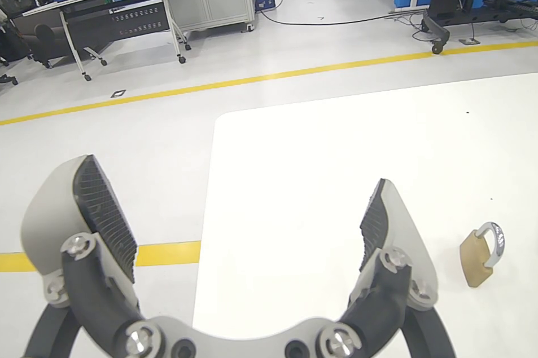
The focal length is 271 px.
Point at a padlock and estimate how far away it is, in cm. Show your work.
Position in the image: (479, 254)
Endpoints: (465, 240), (495, 265)
Apparent size = √((495 - 465)² + (265 - 240)²) = 39 px
True size ≈ 3.5 cm
Depth = focal length · true size / apparent size = 271 · 3.5 / 39 = 24.3 cm
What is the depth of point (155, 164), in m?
1.658
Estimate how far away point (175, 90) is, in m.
2.323
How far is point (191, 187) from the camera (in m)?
1.457
